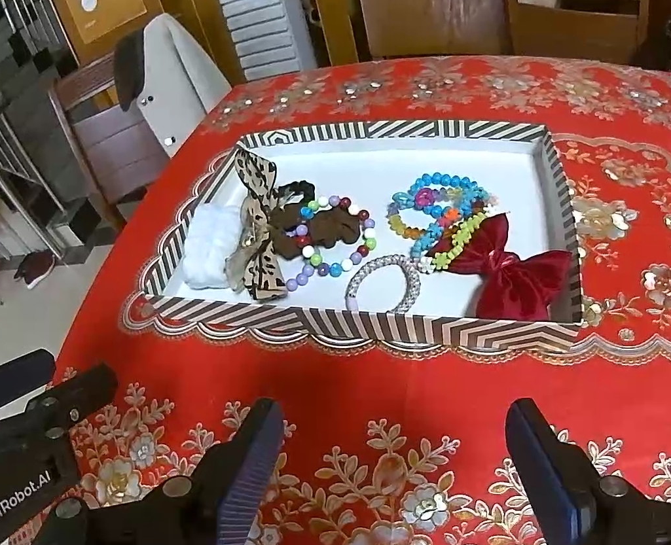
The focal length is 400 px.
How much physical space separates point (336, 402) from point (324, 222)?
141 millimetres

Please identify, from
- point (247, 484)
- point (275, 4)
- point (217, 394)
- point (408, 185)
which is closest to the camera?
point (247, 484)

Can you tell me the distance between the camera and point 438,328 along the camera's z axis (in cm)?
23.4

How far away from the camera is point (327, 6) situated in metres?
0.923

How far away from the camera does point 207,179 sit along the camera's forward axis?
0.468 metres

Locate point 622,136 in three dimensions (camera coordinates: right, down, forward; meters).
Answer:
(0.321, -0.166, 0.359)

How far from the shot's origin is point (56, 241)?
189.5 cm

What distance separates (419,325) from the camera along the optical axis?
237 millimetres

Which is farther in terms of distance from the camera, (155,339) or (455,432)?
(155,339)

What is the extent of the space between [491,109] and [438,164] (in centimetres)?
13.9

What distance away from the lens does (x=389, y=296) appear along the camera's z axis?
0.288m

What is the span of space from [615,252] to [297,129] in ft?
1.085

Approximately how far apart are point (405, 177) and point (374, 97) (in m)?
0.199

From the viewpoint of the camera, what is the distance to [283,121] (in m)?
0.516

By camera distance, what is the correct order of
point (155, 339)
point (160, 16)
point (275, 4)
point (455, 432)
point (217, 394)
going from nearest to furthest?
point (455, 432)
point (217, 394)
point (155, 339)
point (160, 16)
point (275, 4)

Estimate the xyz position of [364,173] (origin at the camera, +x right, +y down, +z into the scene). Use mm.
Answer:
(27, -98, 389)

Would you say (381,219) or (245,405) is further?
(381,219)

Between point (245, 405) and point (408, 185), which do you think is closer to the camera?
point (245, 405)

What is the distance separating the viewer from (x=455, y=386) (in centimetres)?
23.6

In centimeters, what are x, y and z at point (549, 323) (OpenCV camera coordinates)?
(12.1, 2.8, 20.5)

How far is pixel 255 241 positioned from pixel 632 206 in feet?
1.104

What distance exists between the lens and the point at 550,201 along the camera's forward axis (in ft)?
0.987

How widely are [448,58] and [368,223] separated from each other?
41.0 centimetres
